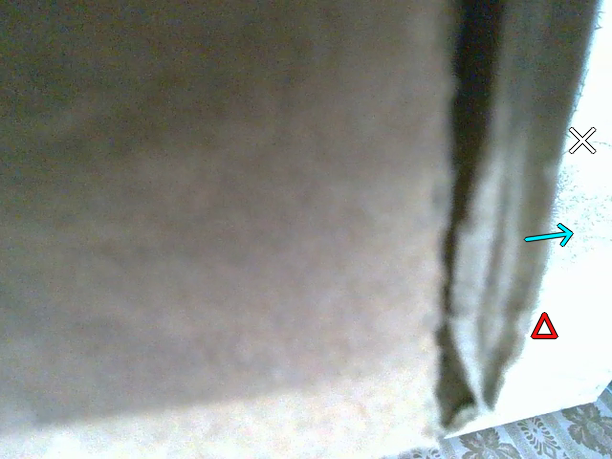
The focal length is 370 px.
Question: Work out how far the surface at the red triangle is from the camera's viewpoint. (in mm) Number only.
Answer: 332

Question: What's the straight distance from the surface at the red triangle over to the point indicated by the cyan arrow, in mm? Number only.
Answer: 107

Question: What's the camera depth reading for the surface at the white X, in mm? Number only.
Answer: 222

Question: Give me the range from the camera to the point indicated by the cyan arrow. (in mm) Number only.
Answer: 268

